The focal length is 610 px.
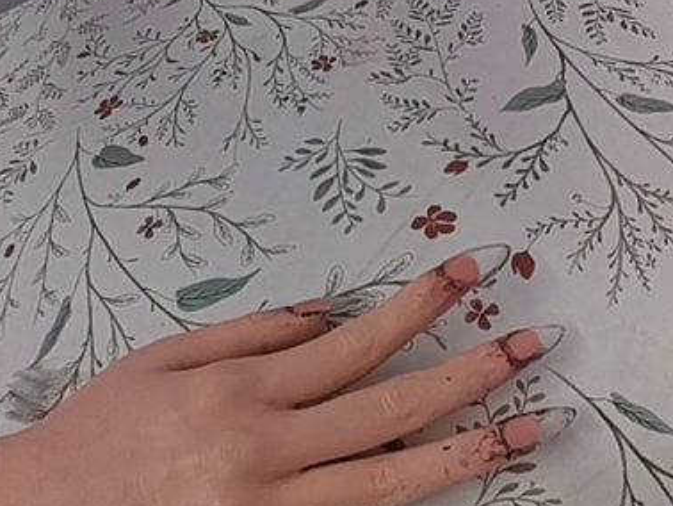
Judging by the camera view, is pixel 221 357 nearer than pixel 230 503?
No

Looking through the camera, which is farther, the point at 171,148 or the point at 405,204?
the point at 171,148

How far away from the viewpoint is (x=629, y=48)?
11.26 inches

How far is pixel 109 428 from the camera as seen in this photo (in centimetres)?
16.8

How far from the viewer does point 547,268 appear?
212 millimetres

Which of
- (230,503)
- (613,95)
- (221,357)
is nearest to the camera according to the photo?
(230,503)

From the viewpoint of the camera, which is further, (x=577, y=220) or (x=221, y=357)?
(x=577, y=220)

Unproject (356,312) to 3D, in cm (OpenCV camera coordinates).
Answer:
(0.7, 2.1, 21.6)

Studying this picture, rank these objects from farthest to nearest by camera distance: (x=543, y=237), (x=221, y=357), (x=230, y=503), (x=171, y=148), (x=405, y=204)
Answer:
(x=171, y=148), (x=405, y=204), (x=543, y=237), (x=221, y=357), (x=230, y=503)

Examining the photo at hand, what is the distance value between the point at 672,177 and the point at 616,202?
31 mm

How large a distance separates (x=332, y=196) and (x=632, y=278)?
12.5 centimetres

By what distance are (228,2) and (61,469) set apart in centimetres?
31.6

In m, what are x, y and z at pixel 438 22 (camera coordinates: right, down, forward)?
(0.055, -0.131, 0.323)

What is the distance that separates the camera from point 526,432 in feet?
0.530

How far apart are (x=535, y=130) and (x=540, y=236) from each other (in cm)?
6.1

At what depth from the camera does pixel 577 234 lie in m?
0.220

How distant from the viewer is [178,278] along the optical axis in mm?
241

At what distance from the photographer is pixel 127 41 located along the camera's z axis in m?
0.373

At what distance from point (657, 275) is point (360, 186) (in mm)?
125

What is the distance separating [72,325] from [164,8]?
255 millimetres

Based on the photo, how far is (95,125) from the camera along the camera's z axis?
0.319m

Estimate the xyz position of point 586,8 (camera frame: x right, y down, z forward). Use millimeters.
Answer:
(143, -145, 315)

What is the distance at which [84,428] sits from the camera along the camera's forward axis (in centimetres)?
17.0
